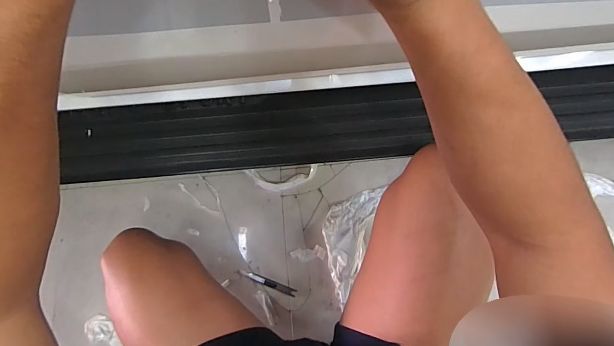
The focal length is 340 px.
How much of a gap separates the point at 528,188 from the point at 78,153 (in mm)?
620

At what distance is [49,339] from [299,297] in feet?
2.218

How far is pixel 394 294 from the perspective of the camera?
1.528ft

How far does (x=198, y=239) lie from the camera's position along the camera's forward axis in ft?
2.971

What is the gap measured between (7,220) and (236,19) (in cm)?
20.4

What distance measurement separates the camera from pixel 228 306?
0.605 metres

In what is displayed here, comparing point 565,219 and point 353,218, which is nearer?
point 565,219

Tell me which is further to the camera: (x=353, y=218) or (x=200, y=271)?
(x=353, y=218)

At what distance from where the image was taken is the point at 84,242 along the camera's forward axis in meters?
0.923

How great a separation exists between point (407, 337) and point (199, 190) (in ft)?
2.210

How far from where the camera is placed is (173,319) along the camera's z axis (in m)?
0.560

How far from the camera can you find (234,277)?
2.881ft

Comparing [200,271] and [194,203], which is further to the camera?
[194,203]

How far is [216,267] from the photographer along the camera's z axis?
887mm

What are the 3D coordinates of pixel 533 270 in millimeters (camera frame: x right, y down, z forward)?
(168, 72, 252)

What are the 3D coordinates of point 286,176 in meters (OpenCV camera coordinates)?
(-0.056, 0.011, 0.935)

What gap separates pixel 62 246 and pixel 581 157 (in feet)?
4.785

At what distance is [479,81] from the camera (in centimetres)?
21.5

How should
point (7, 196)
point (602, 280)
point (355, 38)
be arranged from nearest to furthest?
point (7, 196), point (602, 280), point (355, 38)

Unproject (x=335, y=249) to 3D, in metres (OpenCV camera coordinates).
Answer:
(0.073, 0.194, 0.862)

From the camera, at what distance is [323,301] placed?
0.850 metres

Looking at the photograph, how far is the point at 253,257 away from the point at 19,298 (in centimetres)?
69.0

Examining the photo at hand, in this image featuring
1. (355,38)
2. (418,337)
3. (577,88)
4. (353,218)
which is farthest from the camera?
(353,218)
